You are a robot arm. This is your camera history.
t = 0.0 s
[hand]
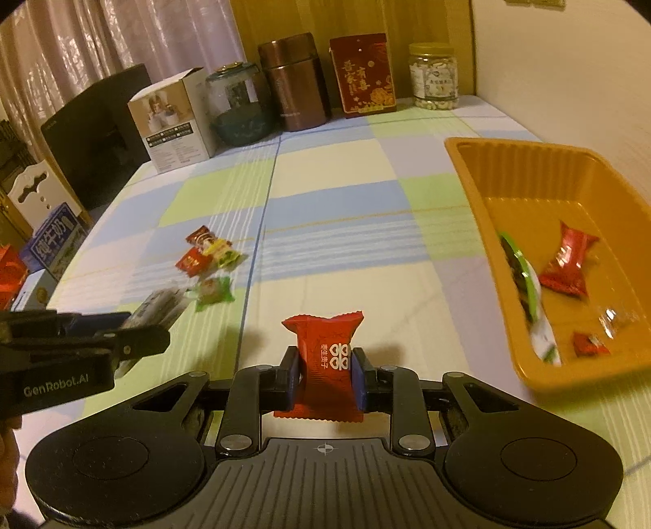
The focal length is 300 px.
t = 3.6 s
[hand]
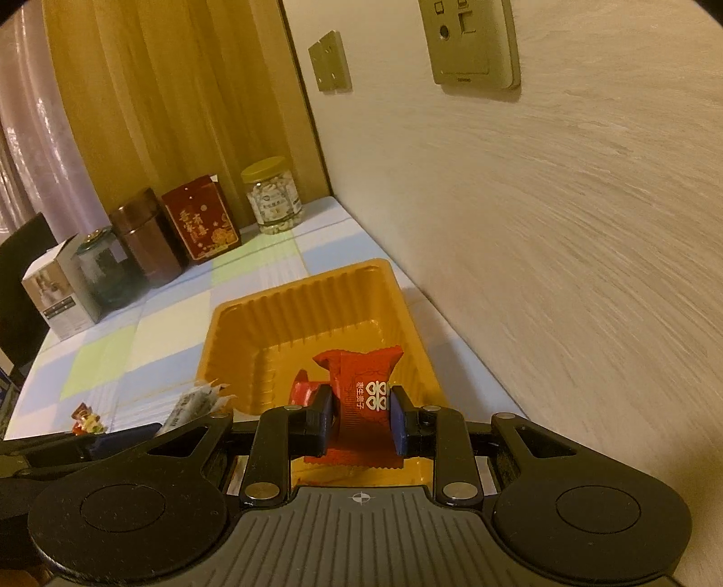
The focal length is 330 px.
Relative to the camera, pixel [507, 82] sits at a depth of 14.2 centimetres.
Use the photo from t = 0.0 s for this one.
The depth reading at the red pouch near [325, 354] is 13.7 centimetres.
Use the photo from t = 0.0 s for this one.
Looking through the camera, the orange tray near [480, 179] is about 29.6 centimetres away.
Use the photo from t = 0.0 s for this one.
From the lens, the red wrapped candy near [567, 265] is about 19.5 centimetres away.
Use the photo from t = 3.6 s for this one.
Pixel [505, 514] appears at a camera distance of 4.9 centimetres.
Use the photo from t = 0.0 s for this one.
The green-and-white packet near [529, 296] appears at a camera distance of 18.3 centimetres.
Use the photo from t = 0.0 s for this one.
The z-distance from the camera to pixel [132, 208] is 49.1 centimetres.
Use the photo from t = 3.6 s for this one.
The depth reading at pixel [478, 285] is 28.5 centimetres.
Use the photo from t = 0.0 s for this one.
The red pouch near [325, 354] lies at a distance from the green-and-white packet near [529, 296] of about 15.5 centimetres.
